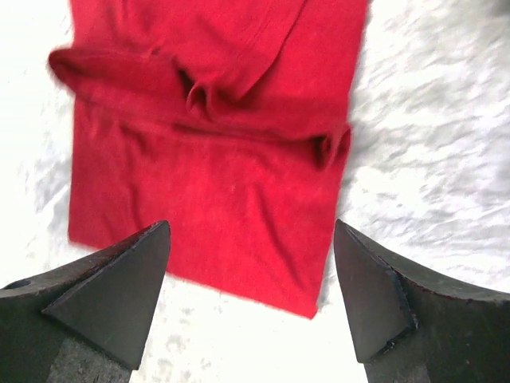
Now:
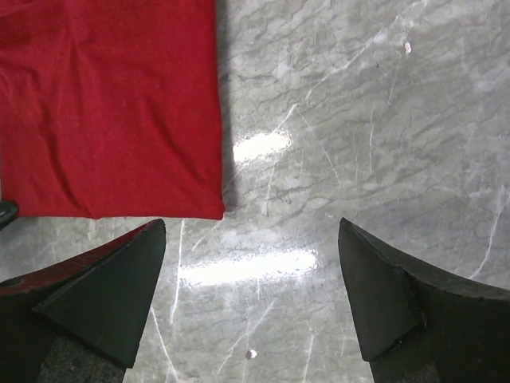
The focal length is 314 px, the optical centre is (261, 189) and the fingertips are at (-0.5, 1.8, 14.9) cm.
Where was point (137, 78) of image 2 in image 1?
[251, 166]
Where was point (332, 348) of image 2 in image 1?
out of view
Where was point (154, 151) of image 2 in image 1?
[258, 245]
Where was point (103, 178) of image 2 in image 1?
[191, 248]
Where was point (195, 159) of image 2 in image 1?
[299, 264]
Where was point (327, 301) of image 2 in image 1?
out of view
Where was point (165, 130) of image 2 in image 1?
[271, 226]
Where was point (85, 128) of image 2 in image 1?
[179, 193]
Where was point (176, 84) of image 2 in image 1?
[293, 186]
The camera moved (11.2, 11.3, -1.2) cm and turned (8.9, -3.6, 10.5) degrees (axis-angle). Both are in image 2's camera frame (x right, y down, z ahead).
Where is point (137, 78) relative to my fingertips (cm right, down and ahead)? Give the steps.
In image 1: (251, 166)
Lens distortion: small
With the camera's turn undone = (251, 166) rotated by (-8.9, 3.6, -10.5) degrees = (271, 215)
Parallax in y = 215 - 78 = 137 px
Pixels from centre = 215 - 189 = 26 px
Depth = (focal length · move down - pixels from centre · move ahead) / parallax = (314 · 11.3 - 26 · (-1.2)) / 137 = (3548.2 - (-31.2)) / 137 = 3579.4 / 137 = 26.1 cm
Right of the camera = (x - centre x) · depth / focal length = (137 - 261) · 26.1 / 314 = -10.3 cm
Down from the camera = (y - centre y) · depth / focal length = (78 - 189) · 26.1 / 314 = -9.2 cm
From the fingertips = (right, down, depth) - fingertips = (-10.3, -9.2, 26.1) - (-0.5, 1.8, 14.9) = (-9.8, -11.0, 11.2) cm
Is that point where the fingertips would close? no
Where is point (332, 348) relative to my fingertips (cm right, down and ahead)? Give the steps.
In image 1: out of view, so can't triangulate
Depth by eye ≈ 24.2 cm
Right of the camera = (x - centre x) · depth / focal length = (332 - 261) · 24.2 / 314 = 5.5 cm
Down from the camera = (y - centre y) · depth / focal length = (348 - 189) · 24.2 / 314 = 12.3 cm
From the fingertips = (right, down, depth) - fingertips = (5.5, 12.3, 24.2) - (-0.5, 1.8, 14.9) = (6.0, 10.5, 9.3) cm
Is that point where the fingertips would close? no
